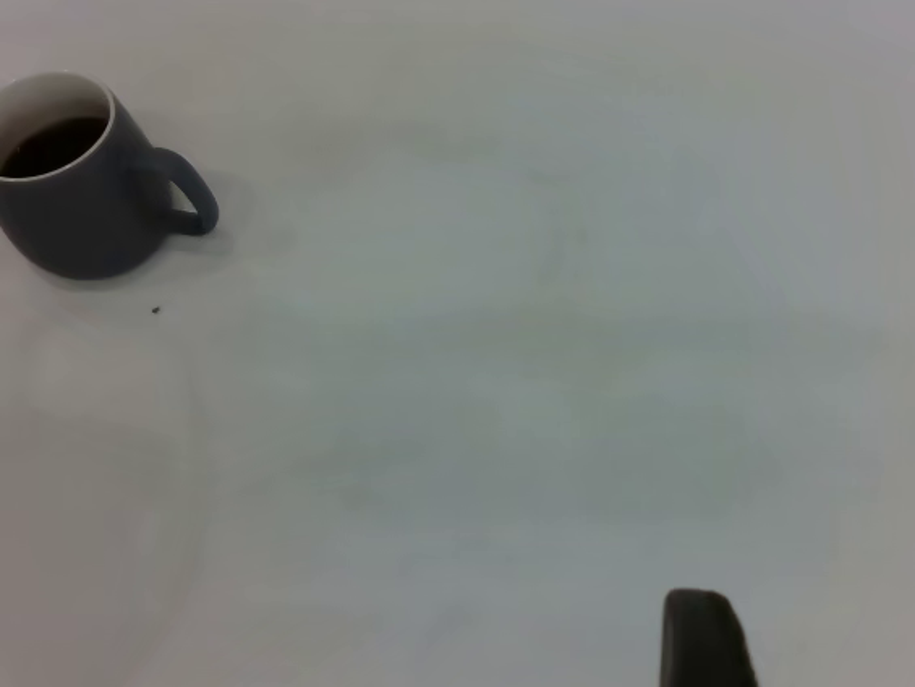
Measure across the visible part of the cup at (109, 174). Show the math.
True size ~ 10.1 cm
Edges: (109, 89), (109, 276)
Size in pixels = 276 - 89 = 187 px
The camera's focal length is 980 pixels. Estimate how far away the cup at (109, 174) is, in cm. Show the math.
Distance from the camera = focal length * true size / size in pixels = 980 * 10.1 / 187 = 52.9 cm
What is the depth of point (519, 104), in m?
0.611
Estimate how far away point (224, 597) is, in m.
0.468
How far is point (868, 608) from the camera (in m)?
0.465
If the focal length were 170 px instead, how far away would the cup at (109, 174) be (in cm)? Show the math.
Distance from the camera = focal length * true size / size in pixels = 170 * 10.1 / 187 = 9.2 cm
